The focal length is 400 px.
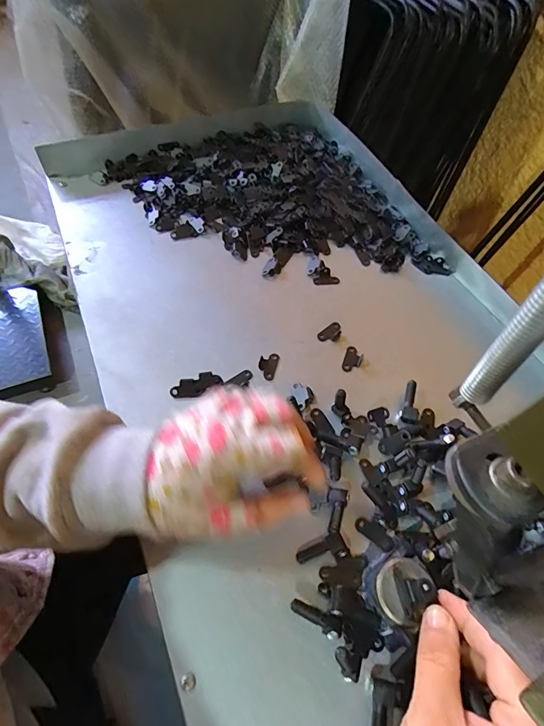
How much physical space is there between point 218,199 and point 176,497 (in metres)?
0.394

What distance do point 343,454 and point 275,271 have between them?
0.220m

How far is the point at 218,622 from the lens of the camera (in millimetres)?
264

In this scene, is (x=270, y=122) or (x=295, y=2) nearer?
(x=270, y=122)

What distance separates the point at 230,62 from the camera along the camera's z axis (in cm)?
101.9

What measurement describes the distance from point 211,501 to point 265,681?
12.8 cm

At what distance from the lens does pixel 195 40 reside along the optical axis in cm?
91.9

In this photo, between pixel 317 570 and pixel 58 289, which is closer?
pixel 317 570

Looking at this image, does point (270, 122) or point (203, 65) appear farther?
point (203, 65)

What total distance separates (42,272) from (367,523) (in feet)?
4.658

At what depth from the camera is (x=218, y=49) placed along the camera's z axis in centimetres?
97.7

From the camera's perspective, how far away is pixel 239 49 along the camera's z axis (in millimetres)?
1012

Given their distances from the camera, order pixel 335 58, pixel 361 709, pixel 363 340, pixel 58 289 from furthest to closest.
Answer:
pixel 58 289
pixel 335 58
pixel 363 340
pixel 361 709

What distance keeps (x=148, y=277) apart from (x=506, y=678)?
42.3cm

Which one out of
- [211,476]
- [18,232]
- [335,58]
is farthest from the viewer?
[18,232]

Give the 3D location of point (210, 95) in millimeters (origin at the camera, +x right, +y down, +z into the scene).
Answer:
(-165, -720, 1083)

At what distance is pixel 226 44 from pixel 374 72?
375mm

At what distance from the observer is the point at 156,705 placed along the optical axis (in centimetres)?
51.5

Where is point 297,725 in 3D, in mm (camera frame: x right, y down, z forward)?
(15, 219, 241)

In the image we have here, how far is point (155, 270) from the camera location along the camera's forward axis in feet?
1.443

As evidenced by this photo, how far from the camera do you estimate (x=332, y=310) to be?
419 millimetres

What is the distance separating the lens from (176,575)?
27.5 cm

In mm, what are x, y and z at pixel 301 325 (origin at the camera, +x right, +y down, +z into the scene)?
(30, -37, 402)
